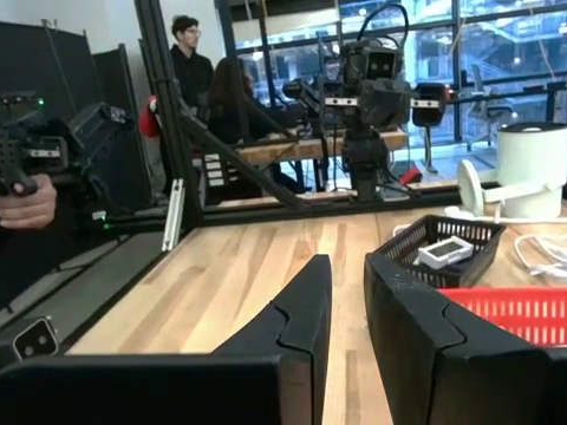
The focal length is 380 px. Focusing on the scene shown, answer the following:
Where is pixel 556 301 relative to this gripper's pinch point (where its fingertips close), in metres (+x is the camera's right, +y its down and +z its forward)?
(0.218, 0.060, 0.203)

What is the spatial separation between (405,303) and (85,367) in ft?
0.183

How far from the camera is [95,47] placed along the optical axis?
3509 mm

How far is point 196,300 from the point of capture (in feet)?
1.719

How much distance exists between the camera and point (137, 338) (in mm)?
461

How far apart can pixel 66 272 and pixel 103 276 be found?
1.288ft

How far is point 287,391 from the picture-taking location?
1.50 inches

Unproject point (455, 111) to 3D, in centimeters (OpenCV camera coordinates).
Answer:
(194.4, -114.2, 415.1)

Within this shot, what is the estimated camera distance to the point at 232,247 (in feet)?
2.245

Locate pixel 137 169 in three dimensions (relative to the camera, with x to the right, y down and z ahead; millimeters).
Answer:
(-1317, -394, 3606)

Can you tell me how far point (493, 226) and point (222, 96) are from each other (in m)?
1.745

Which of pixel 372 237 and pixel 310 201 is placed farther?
pixel 310 201

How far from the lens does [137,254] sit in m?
3.012

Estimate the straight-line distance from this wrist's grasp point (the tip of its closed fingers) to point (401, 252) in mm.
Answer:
417

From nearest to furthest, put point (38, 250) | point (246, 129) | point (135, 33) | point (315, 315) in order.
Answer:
point (315, 315)
point (246, 129)
point (38, 250)
point (135, 33)

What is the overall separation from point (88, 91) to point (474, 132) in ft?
12.881

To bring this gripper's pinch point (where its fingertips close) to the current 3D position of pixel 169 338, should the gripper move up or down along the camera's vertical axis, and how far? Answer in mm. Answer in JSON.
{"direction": "down", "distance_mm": 126}

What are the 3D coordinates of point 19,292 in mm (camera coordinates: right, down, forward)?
(-1678, 510, 2586)

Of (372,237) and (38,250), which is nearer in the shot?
(372,237)

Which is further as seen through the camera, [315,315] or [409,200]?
[409,200]

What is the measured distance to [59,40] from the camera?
3146 millimetres

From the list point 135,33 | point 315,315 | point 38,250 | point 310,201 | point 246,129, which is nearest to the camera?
point 315,315

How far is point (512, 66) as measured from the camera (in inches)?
159.37

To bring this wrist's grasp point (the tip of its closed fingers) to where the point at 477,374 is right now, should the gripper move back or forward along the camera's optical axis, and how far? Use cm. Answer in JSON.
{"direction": "back", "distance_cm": 6.0}

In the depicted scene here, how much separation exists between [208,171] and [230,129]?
0.266 metres

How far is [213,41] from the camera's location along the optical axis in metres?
3.549

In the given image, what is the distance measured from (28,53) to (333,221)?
305.6cm
